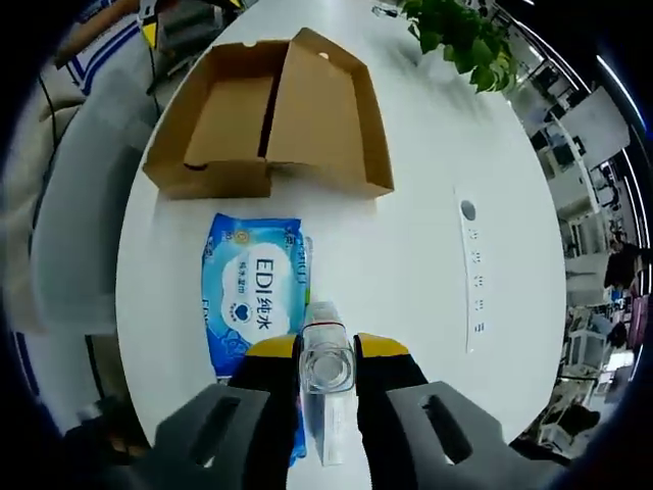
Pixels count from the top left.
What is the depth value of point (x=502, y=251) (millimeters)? The camera is 327 mm from point (x=502, y=251).
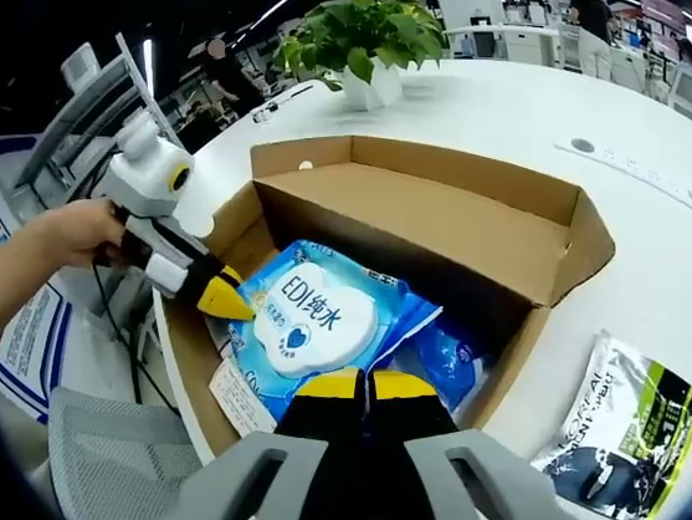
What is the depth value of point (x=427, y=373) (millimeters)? The camera is 133 mm from point (x=427, y=373).
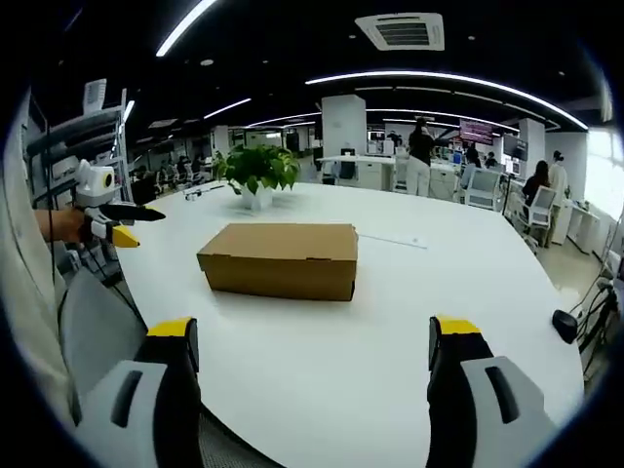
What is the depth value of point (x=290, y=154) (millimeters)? The camera is 856 mm from point (x=290, y=154).
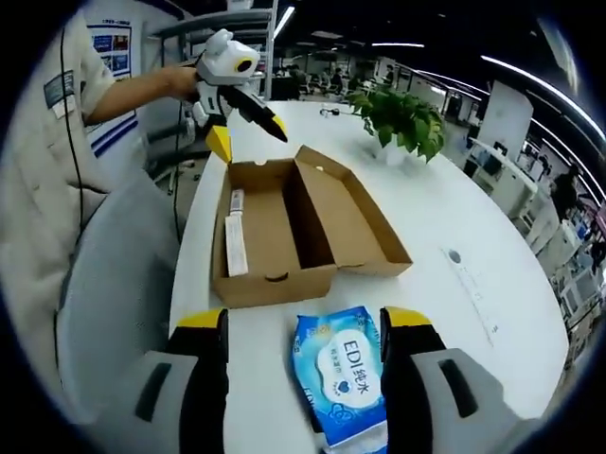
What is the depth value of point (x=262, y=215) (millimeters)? The camera is 420 mm from point (x=262, y=215).
